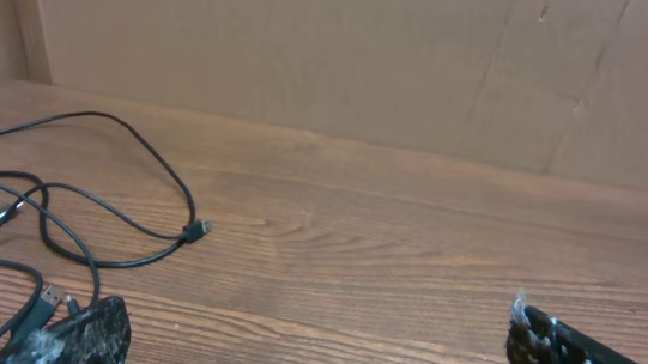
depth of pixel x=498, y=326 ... 13 inches
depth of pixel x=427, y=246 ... 16 inches
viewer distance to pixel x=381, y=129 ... 24 inches
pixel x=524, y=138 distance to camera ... 24 inches
